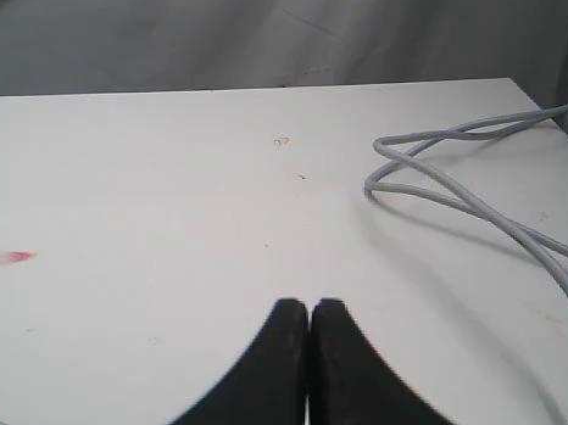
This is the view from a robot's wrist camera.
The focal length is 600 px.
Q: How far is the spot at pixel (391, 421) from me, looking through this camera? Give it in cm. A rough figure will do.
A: 7
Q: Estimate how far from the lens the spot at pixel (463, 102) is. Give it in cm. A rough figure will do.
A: 64
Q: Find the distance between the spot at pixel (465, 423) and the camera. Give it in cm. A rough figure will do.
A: 31
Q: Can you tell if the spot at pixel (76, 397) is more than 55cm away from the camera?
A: no
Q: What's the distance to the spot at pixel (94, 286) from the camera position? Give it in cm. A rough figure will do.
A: 41
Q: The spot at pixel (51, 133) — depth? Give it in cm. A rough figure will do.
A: 59
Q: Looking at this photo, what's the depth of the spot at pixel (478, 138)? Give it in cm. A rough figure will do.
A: 56
